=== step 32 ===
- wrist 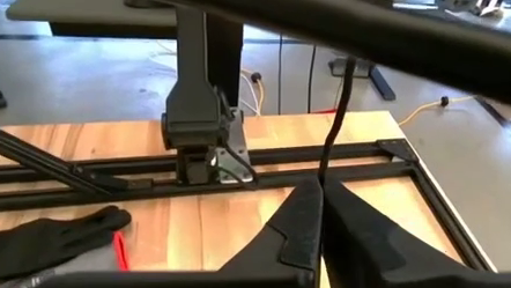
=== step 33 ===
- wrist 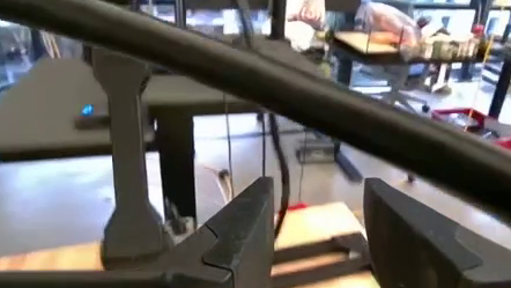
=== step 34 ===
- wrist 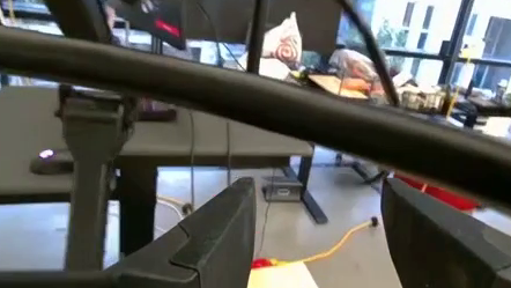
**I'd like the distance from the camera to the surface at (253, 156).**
About 2.7 ft.

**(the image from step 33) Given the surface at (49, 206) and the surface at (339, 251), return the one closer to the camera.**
The surface at (339, 251).

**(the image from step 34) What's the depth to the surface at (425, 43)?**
About 12.4 ft.

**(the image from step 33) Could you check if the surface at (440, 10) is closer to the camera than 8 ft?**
No.

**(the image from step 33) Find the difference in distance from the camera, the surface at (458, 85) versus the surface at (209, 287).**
About 12.1 ft.

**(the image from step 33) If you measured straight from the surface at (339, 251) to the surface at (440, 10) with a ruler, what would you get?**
About 12.1 ft.

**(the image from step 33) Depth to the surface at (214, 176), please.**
About 7.7 ft.

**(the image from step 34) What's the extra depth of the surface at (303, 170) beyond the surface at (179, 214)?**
About 1.3 ft.

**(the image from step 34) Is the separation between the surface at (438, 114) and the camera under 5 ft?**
No.

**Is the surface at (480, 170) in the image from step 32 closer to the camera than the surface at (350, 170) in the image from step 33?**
Yes.

